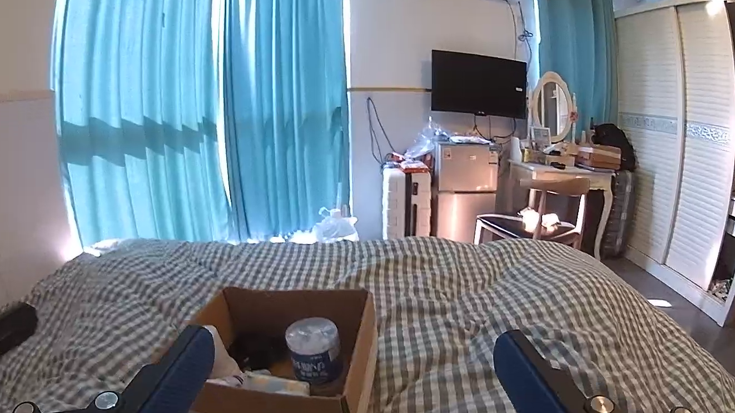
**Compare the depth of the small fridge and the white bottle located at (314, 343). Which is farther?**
The small fridge

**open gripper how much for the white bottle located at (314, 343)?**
0.06 meters

